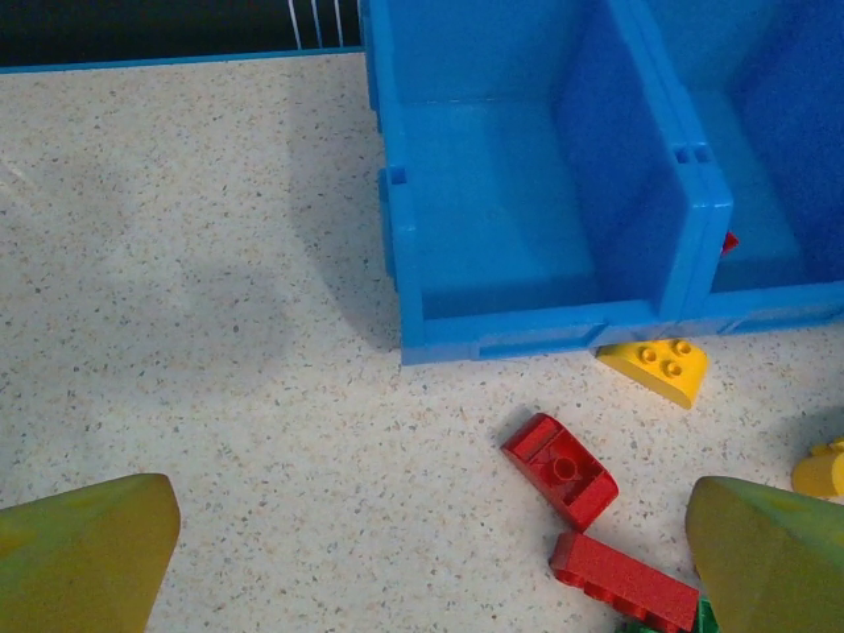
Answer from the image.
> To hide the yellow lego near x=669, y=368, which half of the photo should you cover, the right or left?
right
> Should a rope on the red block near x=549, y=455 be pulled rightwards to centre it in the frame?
no
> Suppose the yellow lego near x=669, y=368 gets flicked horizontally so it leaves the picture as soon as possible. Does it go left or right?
right
